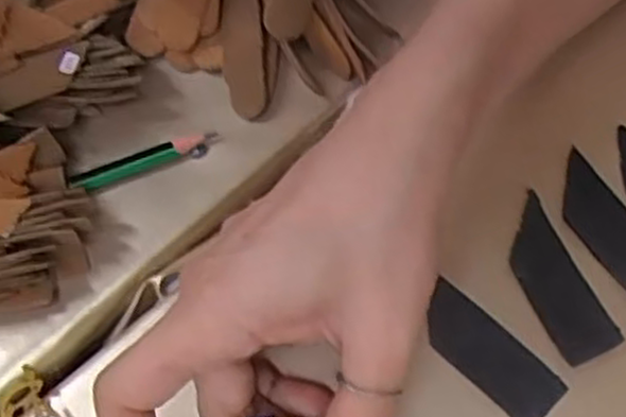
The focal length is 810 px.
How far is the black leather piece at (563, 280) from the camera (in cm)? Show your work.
Endpoints: (525, 197), (617, 346)
True span ~ 6.5 cm
Apparent span = sqrt((617 - 525)**2 + (346 - 197)**2) = 175 px
Distance = focal length * true span / apparent span = 810 * 6.5 / 175 = 30.1 cm
